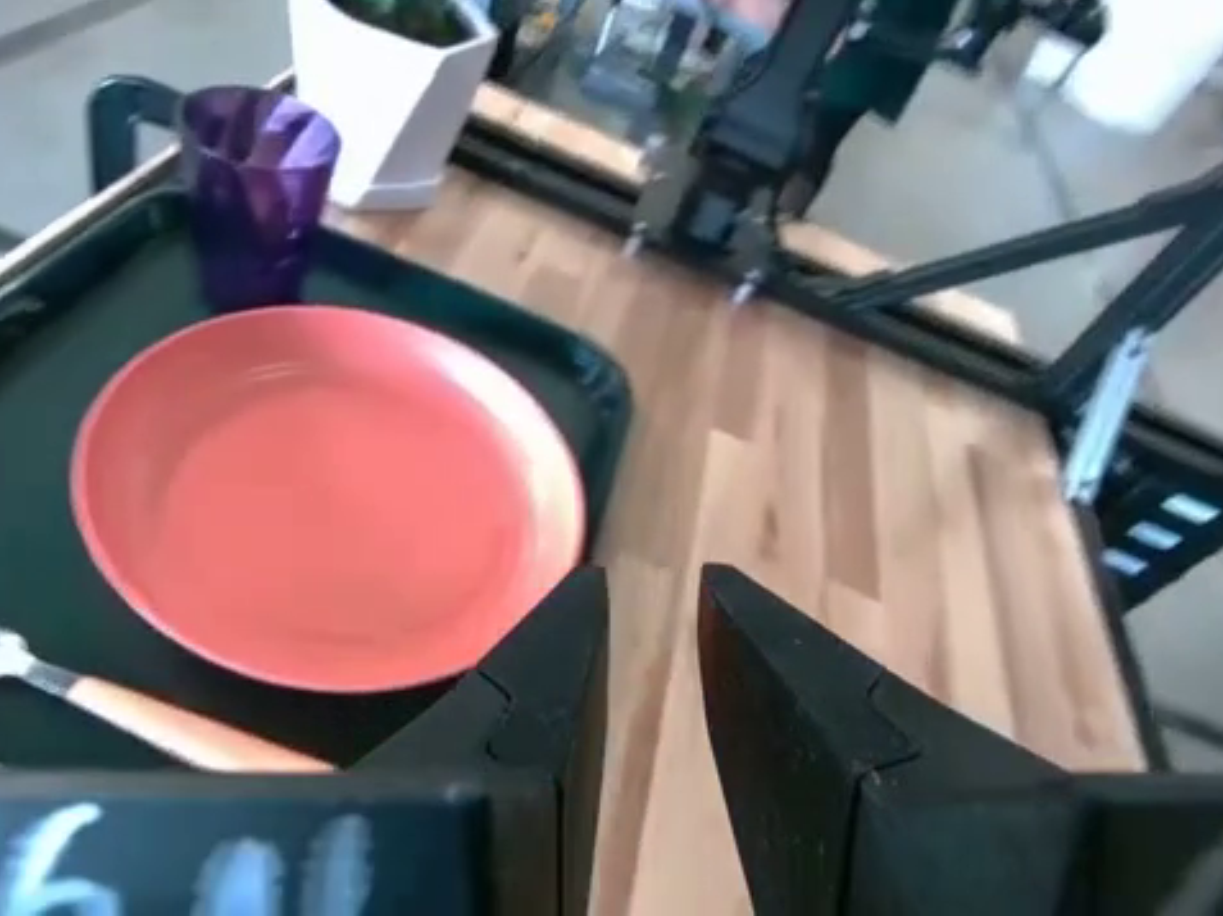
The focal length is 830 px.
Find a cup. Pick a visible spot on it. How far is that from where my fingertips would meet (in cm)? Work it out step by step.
Where the fingertips would meet: pixel (662, 607), depth: about 11.0 cm
Cup: pixel (260, 178), depth: about 44.5 cm
Ahead = object depth - fingertip depth = 44.5 - 11.0 = 33.5 cm
Right of the fingertips: about -18.5 cm
Down from the fingertips: about -17.2 cm
Straight-line distance = sqrt(ahead^2 + right^2 + down^2) = sqrt(33.5^2 + (-18.5)^2 + (-17.2)^2) = 42.0 cm
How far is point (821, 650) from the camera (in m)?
0.080
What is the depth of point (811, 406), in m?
0.664
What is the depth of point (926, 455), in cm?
67.1
